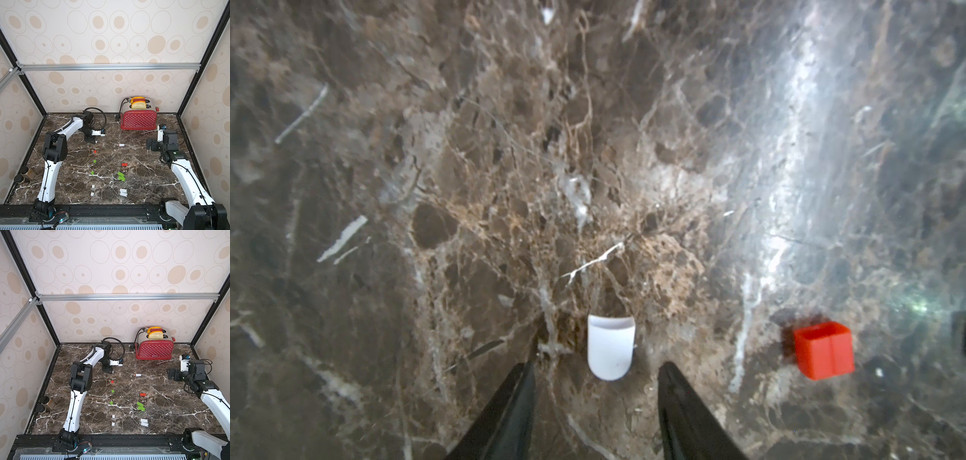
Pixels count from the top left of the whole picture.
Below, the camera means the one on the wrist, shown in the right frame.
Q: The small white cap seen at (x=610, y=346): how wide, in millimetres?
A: 17 millimetres
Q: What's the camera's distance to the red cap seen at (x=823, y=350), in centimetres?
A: 9.5 centimetres
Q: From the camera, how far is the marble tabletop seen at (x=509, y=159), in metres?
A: 0.092 metres
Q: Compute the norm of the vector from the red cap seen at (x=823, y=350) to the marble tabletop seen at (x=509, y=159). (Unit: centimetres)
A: 13.2 centimetres
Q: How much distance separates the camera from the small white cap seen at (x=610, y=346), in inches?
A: 3.8 inches
